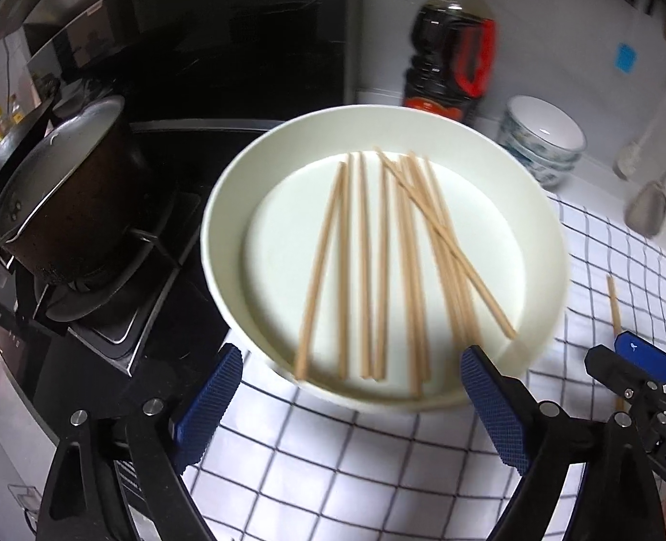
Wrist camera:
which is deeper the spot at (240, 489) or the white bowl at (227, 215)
the white bowl at (227, 215)

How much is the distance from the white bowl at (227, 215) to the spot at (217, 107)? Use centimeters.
27.5 cm

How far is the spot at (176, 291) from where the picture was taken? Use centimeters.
25.7 cm

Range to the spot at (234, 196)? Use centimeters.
23.4 cm

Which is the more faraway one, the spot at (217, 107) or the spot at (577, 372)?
the spot at (217, 107)

